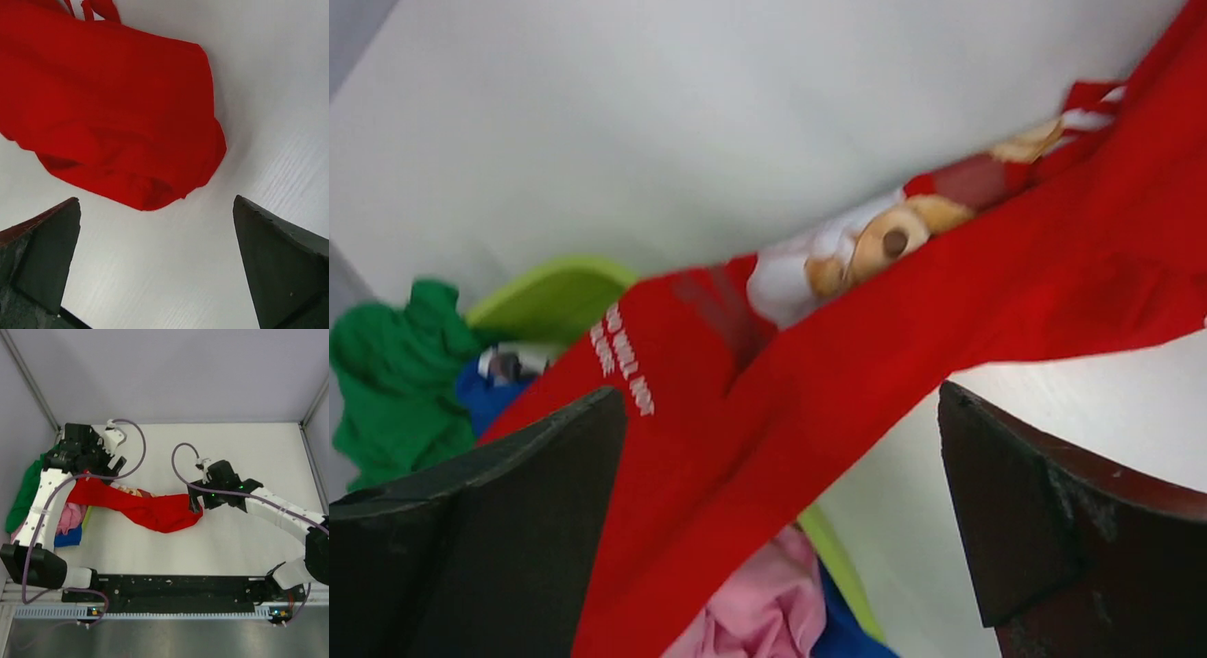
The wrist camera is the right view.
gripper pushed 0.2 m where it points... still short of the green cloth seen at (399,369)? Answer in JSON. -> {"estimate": false}
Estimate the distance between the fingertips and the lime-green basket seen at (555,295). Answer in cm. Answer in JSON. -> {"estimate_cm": 25.6}
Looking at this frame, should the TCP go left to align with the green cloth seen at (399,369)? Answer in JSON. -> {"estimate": true}
